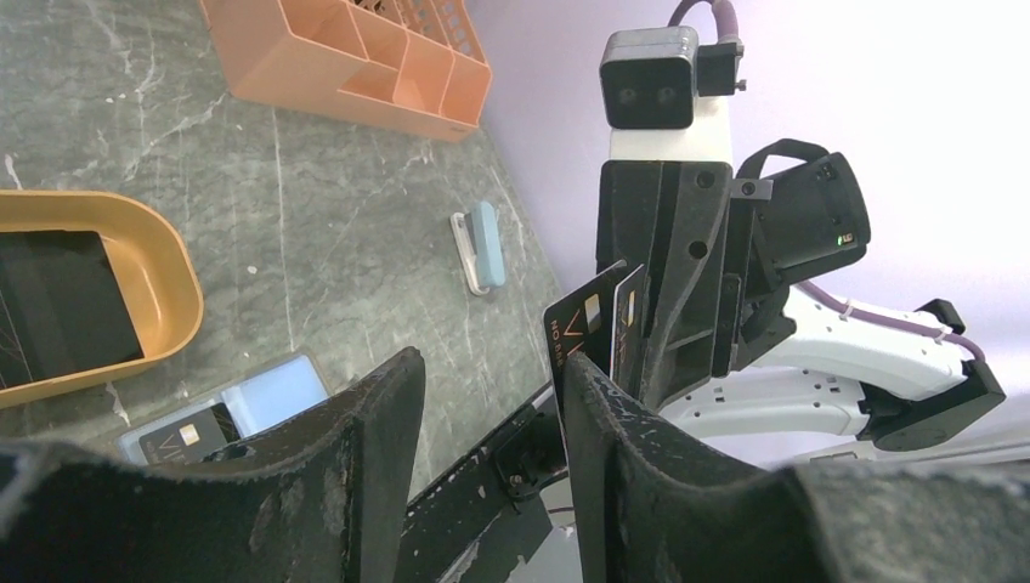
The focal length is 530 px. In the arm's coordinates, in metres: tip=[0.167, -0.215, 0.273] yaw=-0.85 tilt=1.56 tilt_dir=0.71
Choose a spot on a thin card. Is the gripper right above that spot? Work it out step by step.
Thin card: at (577, 316)
Where the gripper would land: (105, 511)
Gap right in the picture ~ 0.015 m
Gap up in the picture ~ 0.014 m
Picture right, in the arm's axes = (cos(yaw), sin(yaw)) = (cos(-0.85), sin(-0.85)) = (0.660, -0.751)
Picture up, in the arm's axes = (-sin(yaw), cos(yaw)) = (0.751, 0.660)
Move = gap right * picture right + gap up * picture up = 0.015 * (0.660, -0.751) + 0.014 * (0.751, 0.660) = (0.020, -0.002) m
Target = tip + move = (0.167, -0.215) + (0.020, -0.002) = (0.187, -0.217) m
Length of the move = sqrt(0.020**2 + (-0.002)**2) = 0.02010 m
Lined up (within 0.02 m)? 0.02010 >= 0.02, so no
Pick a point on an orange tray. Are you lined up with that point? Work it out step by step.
Orange tray: at (362, 61)
Where the gripper would land: (105, 511)
Gap right in the picture ~ 0.005 m
Gap up in the picture ~ 0.368 m
Picture right, in the arm's axes = (cos(yaw), sin(yaw)) = (cos(-0.85), sin(-0.85)) = (0.660, -0.751)
Picture up, in the arm's axes = (-sin(yaw), cos(yaw)) = (0.751, 0.660)
Move = gap right * picture right + gap up * picture up = 0.005 * (0.660, -0.751) + 0.368 * (0.751, 0.660) = (0.280, 0.239) m
Target = tip + move = (0.167, -0.215) + (0.280, 0.239) = (0.447, 0.024) m
Length of the move = sqrt(0.280**2 + 0.239**2) = 0.368 m
Lined up (within 0.02 m)? 0.368 >= 0.02, so no
